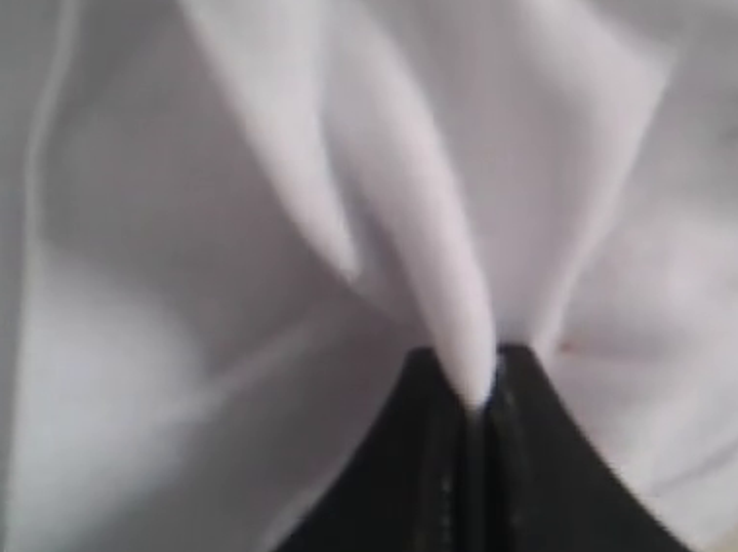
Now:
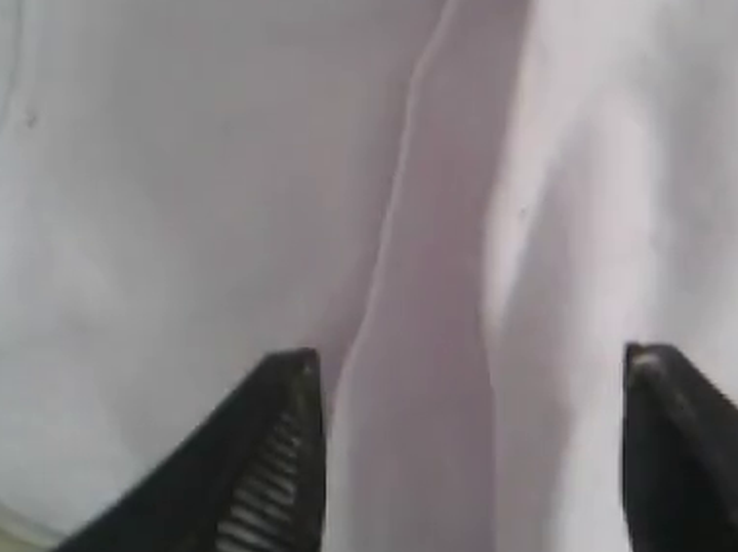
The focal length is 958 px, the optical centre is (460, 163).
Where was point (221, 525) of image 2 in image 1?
on the gripper
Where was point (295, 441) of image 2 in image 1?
on the gripper
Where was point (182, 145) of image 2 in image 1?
out of view
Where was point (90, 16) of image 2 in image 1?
out of view
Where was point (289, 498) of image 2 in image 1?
on the gripper
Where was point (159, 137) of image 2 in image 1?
out of view
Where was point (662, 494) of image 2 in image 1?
on the gripper
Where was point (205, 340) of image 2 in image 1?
out of view
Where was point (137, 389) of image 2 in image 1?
out of view
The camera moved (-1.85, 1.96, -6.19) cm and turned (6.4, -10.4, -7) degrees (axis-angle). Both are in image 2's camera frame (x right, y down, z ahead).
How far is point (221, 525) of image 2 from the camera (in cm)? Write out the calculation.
Match in image 1: it moves with the camera, so can't triangulate
Depth by eye ≈ 8.3 cm
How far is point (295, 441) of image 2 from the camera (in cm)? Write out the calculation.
Match in image 1: it moves with the camera, so can't triangulate
Depth by eye ≈ 10.9 cm
